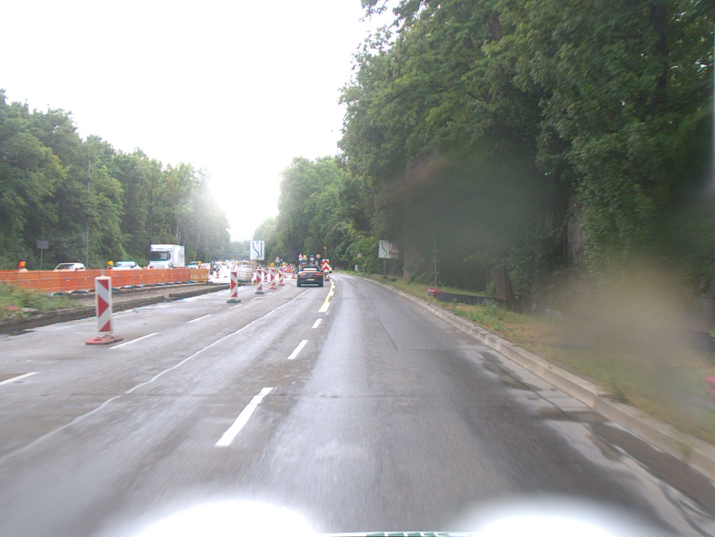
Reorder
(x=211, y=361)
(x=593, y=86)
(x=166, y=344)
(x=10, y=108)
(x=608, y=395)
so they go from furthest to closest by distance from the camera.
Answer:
(x=10, y=108) → (x=166, y=344) → (x=593, y=86) → (x=211, y=361) → (x=608, y=395)

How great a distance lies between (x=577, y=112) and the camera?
13.9 metres

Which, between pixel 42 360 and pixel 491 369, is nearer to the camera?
pixel 491 369

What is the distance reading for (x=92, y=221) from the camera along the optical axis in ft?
223

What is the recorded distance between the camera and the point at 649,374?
8663 mm

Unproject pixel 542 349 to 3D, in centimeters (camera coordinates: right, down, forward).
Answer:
(310, 129, 1201)

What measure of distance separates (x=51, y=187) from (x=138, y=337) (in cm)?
4657

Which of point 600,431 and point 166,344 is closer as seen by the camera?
point 600,431

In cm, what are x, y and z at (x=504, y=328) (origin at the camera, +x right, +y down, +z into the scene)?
(313, 121, 1521)

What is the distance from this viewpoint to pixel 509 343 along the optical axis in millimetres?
12907

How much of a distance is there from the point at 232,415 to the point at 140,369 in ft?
12.9

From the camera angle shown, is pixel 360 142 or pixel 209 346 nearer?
pixel 209 346

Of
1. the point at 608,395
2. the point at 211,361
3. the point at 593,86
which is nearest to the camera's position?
the point at 608,395

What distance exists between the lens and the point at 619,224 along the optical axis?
14.7m

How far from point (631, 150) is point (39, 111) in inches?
2478

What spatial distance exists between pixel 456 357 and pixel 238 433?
592 cm

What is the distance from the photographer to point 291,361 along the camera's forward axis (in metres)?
11.7

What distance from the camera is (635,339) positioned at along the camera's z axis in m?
14.1

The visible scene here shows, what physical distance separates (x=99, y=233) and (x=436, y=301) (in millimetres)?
52246

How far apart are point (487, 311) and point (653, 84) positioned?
29.1 feet

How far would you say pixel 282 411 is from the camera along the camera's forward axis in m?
7.64

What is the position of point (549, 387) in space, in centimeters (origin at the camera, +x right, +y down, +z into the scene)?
(252, 148, 936)

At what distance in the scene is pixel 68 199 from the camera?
62723 mm
